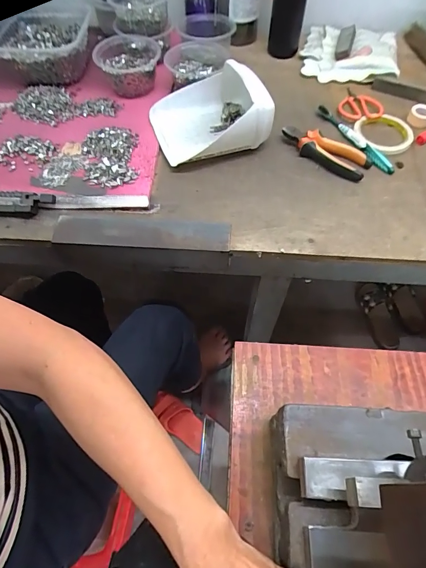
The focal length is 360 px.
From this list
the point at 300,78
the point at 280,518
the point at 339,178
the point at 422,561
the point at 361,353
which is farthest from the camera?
the point at 300,78

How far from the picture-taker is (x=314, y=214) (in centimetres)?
52.3

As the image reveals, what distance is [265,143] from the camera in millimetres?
587

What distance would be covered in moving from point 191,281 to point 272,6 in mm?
731

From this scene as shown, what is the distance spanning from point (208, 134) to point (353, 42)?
1.277 ft

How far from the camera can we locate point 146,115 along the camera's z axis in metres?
0.616

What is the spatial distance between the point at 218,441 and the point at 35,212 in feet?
2.562

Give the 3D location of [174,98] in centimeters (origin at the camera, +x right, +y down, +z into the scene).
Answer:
(-6.7, -32.4, 62.1)

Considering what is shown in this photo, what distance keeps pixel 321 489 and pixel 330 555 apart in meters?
0.044

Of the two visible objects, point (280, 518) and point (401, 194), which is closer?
point (280, 518)

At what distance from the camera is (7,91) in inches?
25.07

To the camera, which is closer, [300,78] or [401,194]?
[401,194]

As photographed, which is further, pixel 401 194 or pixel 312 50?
pixel 312 50

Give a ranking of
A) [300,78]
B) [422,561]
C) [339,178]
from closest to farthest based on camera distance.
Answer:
[422,561] → [339,178] → [300,78]

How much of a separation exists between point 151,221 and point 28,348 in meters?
0.272

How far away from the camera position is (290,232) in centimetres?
50.8

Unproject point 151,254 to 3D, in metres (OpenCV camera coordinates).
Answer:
(-0.087, -0.042, 0.504)

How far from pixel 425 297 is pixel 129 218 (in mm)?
1061

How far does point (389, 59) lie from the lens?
668mm

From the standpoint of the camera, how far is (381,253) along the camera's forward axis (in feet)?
1.604

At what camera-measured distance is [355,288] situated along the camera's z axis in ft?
3.925

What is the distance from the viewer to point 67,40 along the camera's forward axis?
0.699 meters

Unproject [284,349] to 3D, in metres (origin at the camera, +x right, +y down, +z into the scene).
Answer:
(0.093, 0.085, 0.457)
